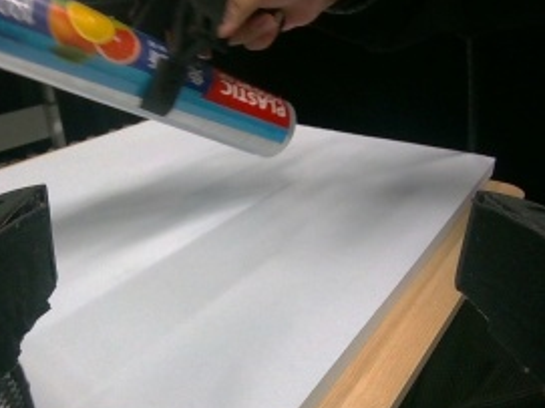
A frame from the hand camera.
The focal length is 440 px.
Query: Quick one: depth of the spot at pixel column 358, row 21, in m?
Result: I'd estimate 0.407m.
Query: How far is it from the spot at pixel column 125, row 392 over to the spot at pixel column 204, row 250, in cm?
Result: Estimated: 15.2cm.
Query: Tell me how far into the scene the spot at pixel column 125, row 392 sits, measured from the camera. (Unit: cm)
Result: About 24.5cm from the camera.
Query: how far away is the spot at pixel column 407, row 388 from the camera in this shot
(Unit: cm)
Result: 28.5cm from the camera.
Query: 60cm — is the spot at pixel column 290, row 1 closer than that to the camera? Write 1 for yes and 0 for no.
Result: 1
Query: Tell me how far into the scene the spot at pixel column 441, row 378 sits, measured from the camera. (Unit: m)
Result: The depth is 0.295m.
